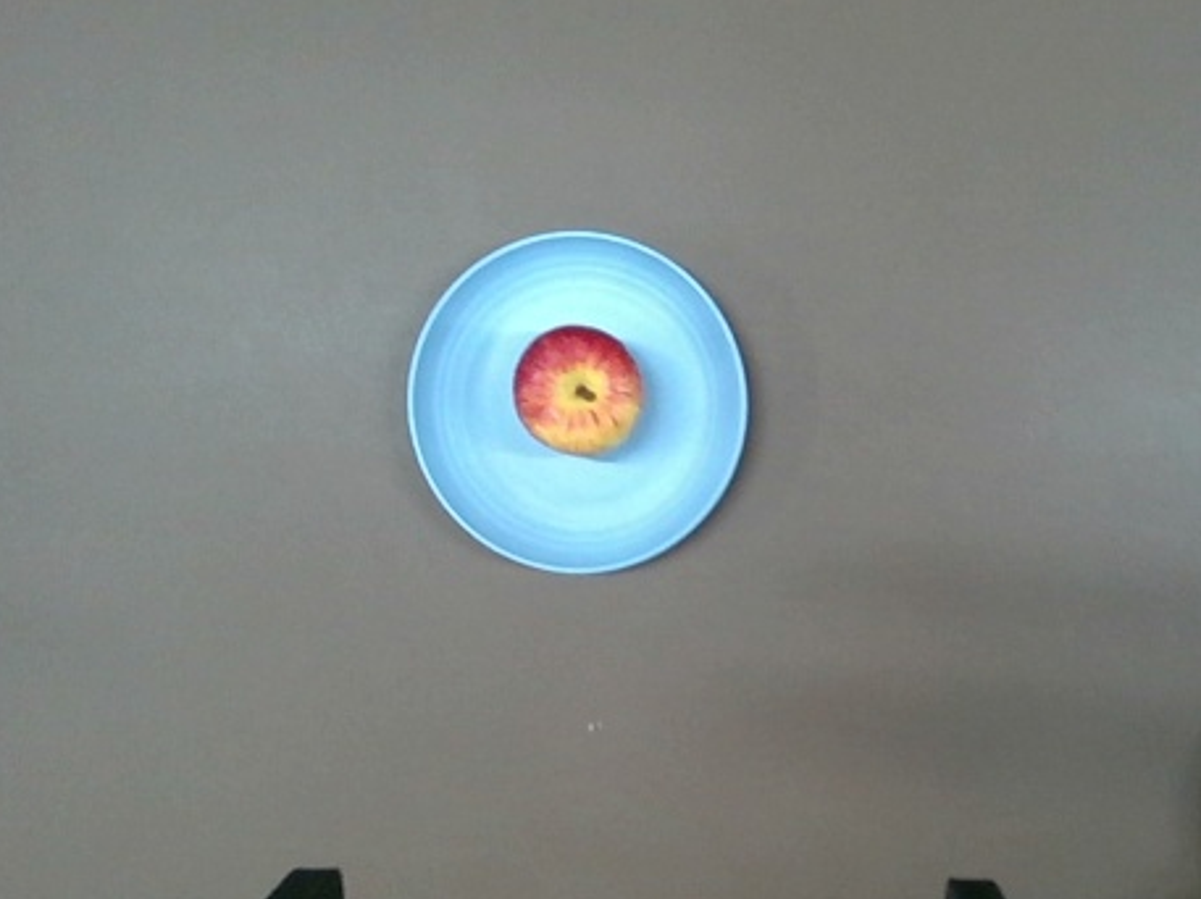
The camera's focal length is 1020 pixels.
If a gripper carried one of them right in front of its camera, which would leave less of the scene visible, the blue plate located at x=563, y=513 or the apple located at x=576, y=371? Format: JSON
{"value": "the blue plate"}
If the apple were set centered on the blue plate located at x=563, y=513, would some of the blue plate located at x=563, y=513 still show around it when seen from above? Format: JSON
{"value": "yes"}
